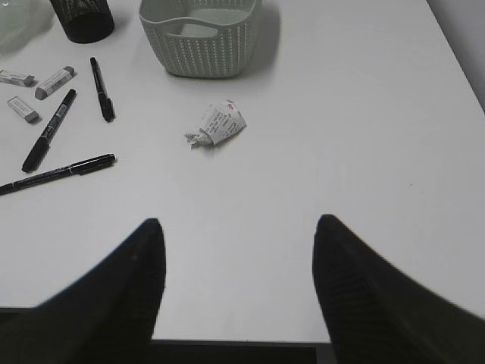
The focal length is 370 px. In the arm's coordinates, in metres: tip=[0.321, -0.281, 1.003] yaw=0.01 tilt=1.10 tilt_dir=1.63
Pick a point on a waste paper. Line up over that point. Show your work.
Waste paper: at (215, 124)
Going straight down, the gripper lands: below the image
Gap right in the image ~ -0.040 m
Gap up in the image ~ 0.248 m
Image right, in the arm's axes = (cos(yaw), sin(yaw)) = (cos(0.01), sin(0.01)) = (1.000, 0.010)
Image up, in the arm's axes = (-sin(yaw), cos(yaw)) = (-0.010, 1.000)
Move = gap right * image right + gap up * image up = -0.040 * (1.000, 0.010) + 0.248 * (-0.010, 1.000) = (-0.042, 0.248) m
Target = tip + move = (0.321, -0.281) + (-0.042, 0.248) = (0.279, -0.033) m
Distance to move = sqrt((-0.042)**2 + 0.248**2) = 0.252 m
Lined up before the move (within 0.02 m)? 0.252 >= 0.02, so no
